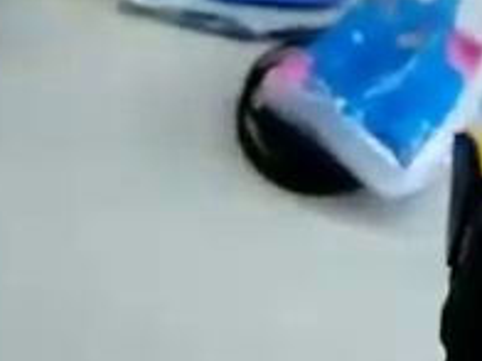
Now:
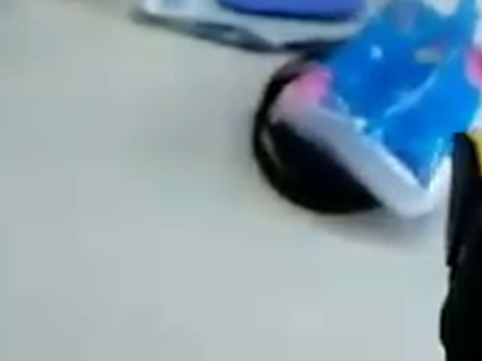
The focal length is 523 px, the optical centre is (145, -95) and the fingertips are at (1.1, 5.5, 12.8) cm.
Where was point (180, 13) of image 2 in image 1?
[166, 3]
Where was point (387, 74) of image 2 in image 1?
[368, 59]
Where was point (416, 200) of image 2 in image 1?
[397, 180]
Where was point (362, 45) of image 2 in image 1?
[344, 31]
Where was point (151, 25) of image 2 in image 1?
[137, 15]
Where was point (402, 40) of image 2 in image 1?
[383, 26]
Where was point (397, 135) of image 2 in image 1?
[377, 116]
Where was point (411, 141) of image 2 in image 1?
[392, 122]
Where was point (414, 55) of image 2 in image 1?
[395, 40]
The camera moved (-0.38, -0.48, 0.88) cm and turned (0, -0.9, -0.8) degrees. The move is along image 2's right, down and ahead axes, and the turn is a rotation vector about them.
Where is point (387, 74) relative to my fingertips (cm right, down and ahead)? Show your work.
Same point in image 1: (368, 59)
Lens distortion: too large to triangulate
Estimated depth: about 25.3 cm
Right of the camera: about 13.2 cm
Down from the camera: about 9.2 cm
From the fingertips = (right, down, depth) - fingertips = (13.2, 9.2, 25.3) - (1.1, 5.5, 12.8) = (12.1, 3.7, 12.5) cm
Between the fingers? no
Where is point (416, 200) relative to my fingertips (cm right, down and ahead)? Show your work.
Same point in image 1: (397, 180)
Lens distortion: too large to triangulate
Estimated depth: about 18.8 cm
Right of the camera: about 12.4 cm
Down from the camera: about 13.5 cm
From the fingertips = (right, down, depth) - fingertips = (12.4, 13.5, 18.8) - (1.1, 5.5, 12.8) = (11.3, 8.0, 6.0) cm
Between the fingers? no
